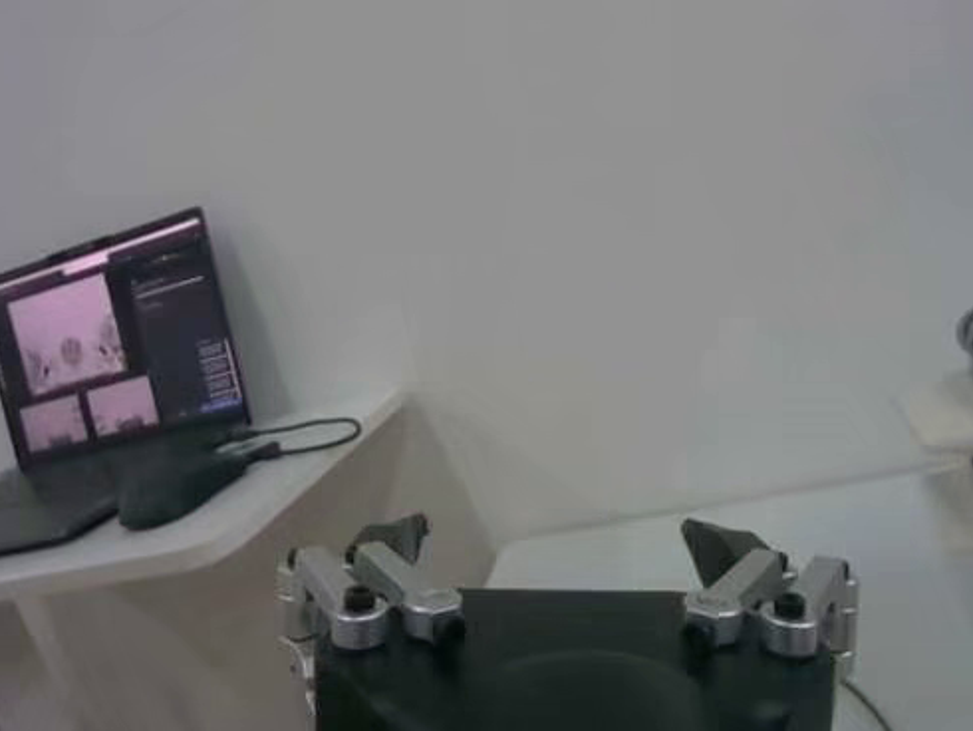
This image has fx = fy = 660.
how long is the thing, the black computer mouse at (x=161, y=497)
Roughly 11 centimeters at its longest.
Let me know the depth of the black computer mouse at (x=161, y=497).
Depth: 49 centimeters.
